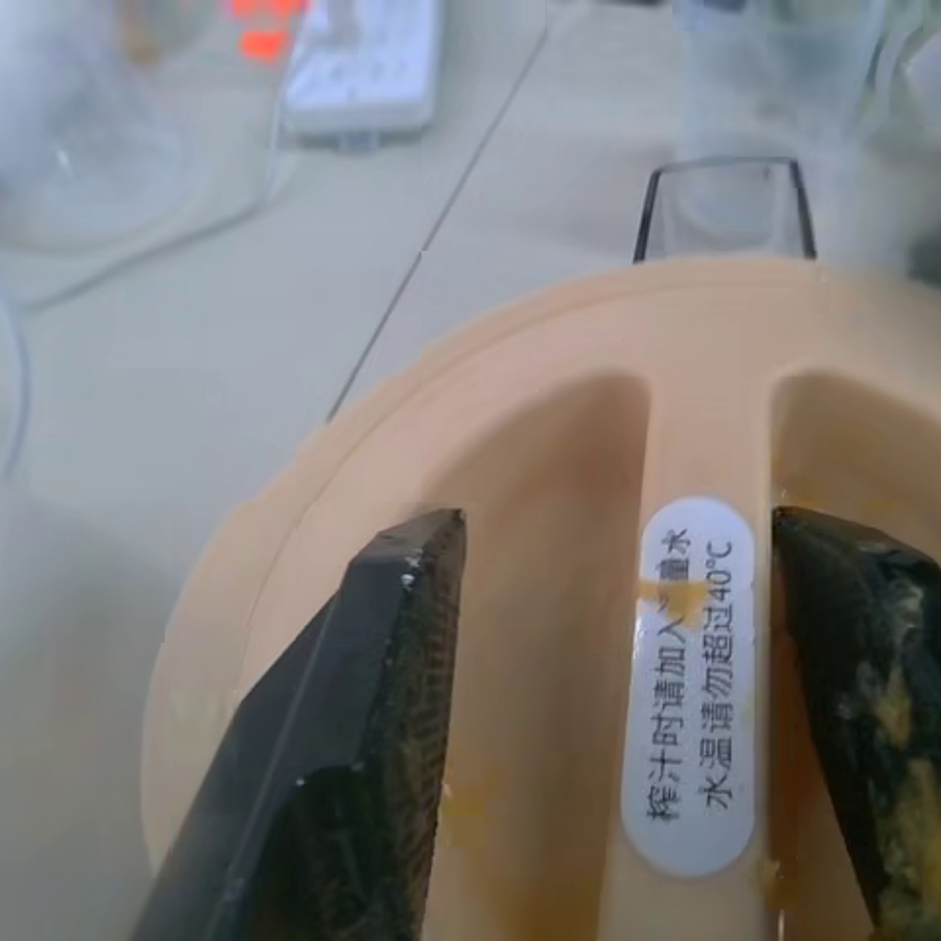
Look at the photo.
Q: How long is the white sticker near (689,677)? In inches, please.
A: Somewhere around 1.7 in.
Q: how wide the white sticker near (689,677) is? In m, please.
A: Somewhere near 0.013 m.
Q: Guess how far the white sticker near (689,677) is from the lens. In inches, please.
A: It's 3.3 in away.
